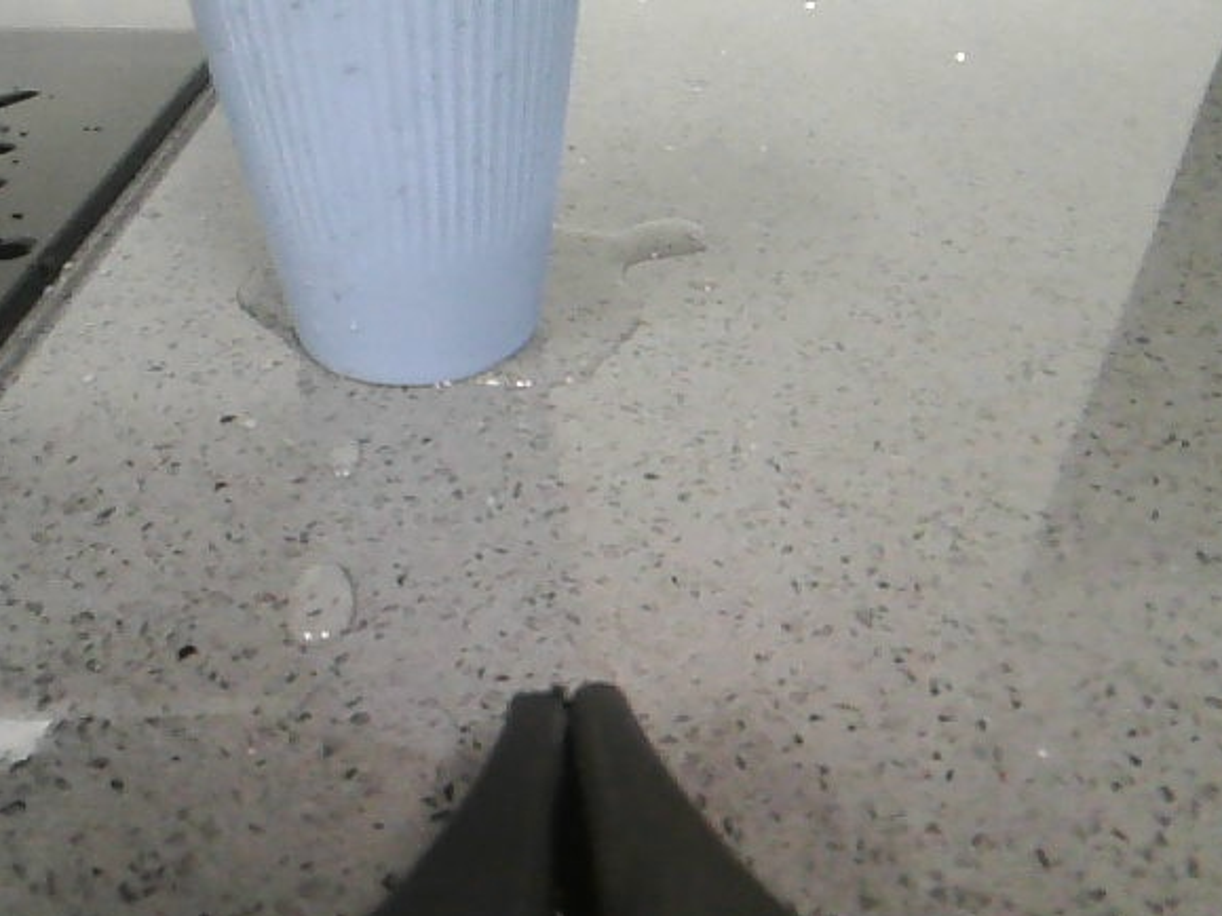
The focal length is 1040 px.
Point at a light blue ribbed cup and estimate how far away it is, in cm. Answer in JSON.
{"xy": [397, 178], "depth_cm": 19.3}
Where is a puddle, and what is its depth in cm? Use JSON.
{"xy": [623, 254], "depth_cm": 28.5}
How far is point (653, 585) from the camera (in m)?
0.188
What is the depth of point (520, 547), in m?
0.193
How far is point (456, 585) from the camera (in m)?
0.185
